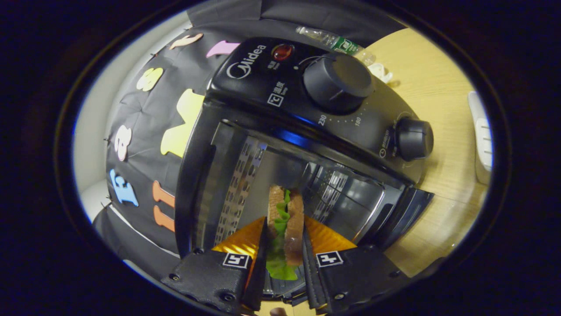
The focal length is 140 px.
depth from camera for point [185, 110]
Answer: The camera is 48.8 cm from point [185, 110].
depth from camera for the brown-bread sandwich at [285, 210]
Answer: The camera is 12.5 cm from the brown-bread sandwich at [285, 210].
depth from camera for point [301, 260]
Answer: The camera is 8.5 cm from point [301, 260].
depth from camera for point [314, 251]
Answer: The camera is 6.9 cm from point [314, 251].
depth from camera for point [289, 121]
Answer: The camera is 6.2 cm from point [289, 121].
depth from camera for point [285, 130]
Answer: The camera is 6.7 cm from point [285, 130].
